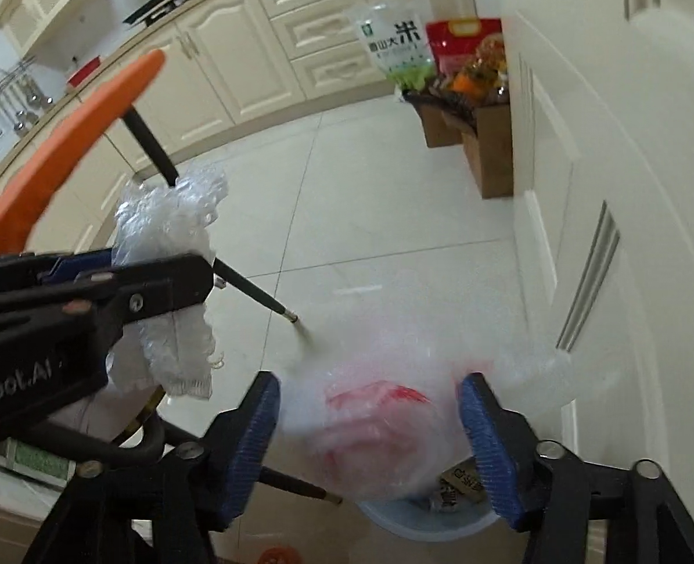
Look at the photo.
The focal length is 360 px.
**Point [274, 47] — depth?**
1.28m.

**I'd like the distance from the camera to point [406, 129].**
1.22m.

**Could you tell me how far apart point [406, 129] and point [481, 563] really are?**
1.32m.

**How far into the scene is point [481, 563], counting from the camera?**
0.47m.

